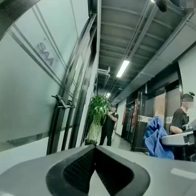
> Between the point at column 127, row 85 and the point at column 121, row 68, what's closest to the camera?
the point at column 121, row 68
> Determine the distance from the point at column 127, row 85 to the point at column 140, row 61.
about 1.55 metres
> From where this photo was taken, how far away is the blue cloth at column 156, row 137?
about 0.18 metres
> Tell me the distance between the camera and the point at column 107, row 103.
about 2.27 metres
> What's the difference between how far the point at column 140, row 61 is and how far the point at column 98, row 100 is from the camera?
about 0.71 metres
